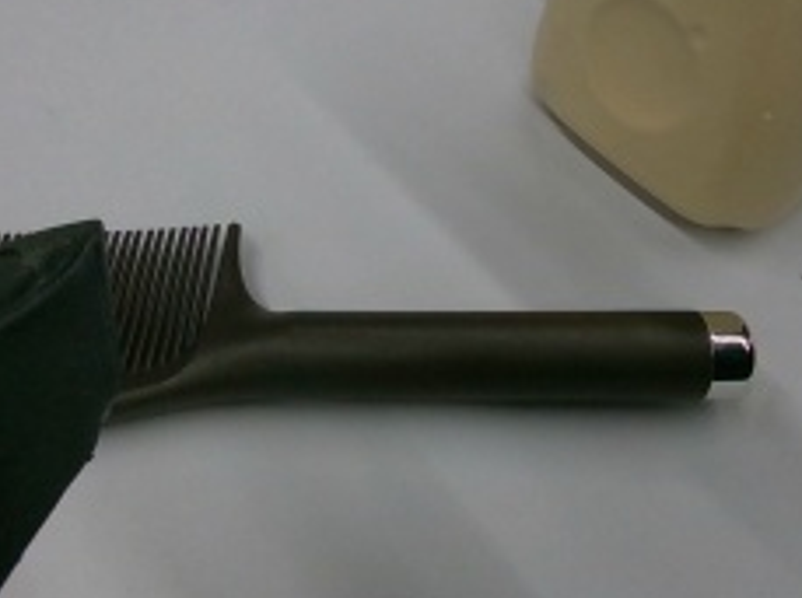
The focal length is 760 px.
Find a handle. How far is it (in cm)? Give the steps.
Pixel: (397, 358)
Endpoints: (194, 358), (751, 358)
Size in the image = 751 - 194 = 557 px
Physical size ≈ 11.3 cm
Depth = focal length * physical size / size in the image = 760 * 11.3 / 557 = 15.4 cm
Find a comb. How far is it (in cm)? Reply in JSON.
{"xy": [211, 347], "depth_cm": 15.7}
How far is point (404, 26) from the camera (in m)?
0.245
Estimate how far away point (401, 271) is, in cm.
18.6
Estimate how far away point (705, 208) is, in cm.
18.6
